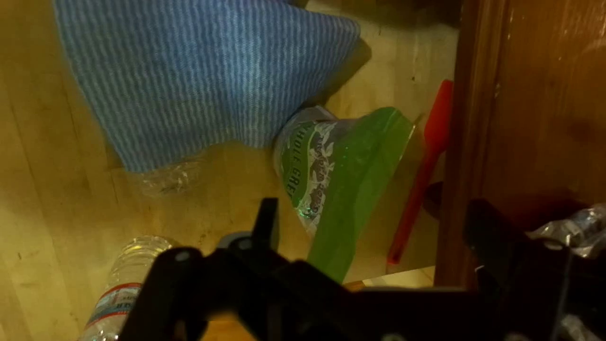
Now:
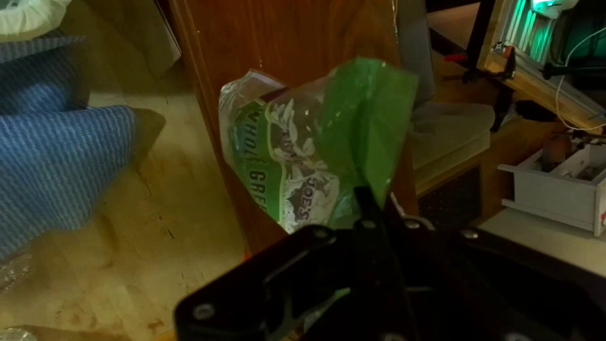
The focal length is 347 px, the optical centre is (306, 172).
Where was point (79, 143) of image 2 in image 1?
[299, 46]
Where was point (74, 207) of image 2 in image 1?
[266, 121]
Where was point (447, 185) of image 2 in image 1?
hidden
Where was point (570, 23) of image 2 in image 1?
out of view
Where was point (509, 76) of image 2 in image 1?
out of view
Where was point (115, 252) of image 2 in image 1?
[273, 189]
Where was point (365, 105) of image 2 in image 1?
moved
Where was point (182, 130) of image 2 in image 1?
[382, 72]
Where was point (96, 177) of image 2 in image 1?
[297, 93]
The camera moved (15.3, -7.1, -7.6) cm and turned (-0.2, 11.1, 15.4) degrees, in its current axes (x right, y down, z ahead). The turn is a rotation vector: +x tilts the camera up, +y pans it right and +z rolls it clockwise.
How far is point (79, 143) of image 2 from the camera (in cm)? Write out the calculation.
In image 1: (299, 46)
Lens distortion: small
With the camera's turn undone = (299, 46) rotated by (0.2, -11.1, -15.4) degrees = (196, 56)
Disparity in x = 196 - 79 = 117 px
Pixels from centre = 196 - 306 = -110 px
Depth = (focal length * move right - pixels from centre * move ahead) / disparity = (347 * 15.3 - (-110) * (-7.6)) / 117 = (5309.1 - 836) / 117 = 4473.1 / 117 = 38.2 cm
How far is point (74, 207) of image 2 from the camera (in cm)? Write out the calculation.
In image 1: (266, 121)
Lens distortion: small
With the camera's turn undone = (266, 121) rotated by (0.2, -11.1, -15.4) degrees = (183, 140)
Disparity in x = 183 - 74 = 109 px
Pixels from centre = 183 - 306 = -123 px
Depth = (focal length * move right - pixels from centre * move ahead) / disparity = (347 * 15.3 - (-123) * (-7.6)) / 109 = (5309.1 - 934.8) / 109 = 4374.3 / 109 = 40.1 cm
